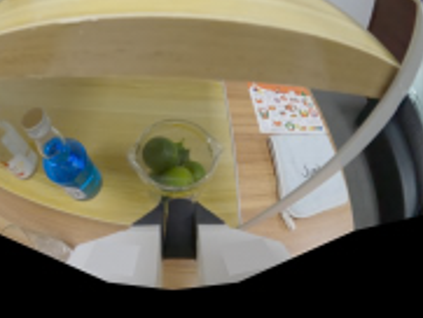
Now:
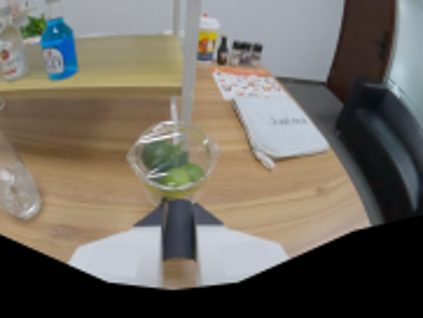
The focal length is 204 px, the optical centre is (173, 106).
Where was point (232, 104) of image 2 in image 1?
[268, 140]
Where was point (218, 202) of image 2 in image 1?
hidden
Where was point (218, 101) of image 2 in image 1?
[254, 136]
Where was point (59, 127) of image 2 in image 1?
hidden
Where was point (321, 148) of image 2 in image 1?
[340, 203]
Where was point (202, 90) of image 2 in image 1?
[237, 116]
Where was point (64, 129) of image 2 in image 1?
hidden
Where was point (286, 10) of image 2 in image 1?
out of view
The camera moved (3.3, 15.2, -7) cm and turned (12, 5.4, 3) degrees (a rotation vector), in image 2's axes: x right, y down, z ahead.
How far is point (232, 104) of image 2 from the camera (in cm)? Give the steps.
In image 1: (268, 140)
Lens distortion: too large to triangulate
Depth ≈ 44.8 cm
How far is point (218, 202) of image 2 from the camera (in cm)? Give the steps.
In image 1: hidden, so can't triangulate
Depth ≈ 25.9 cm
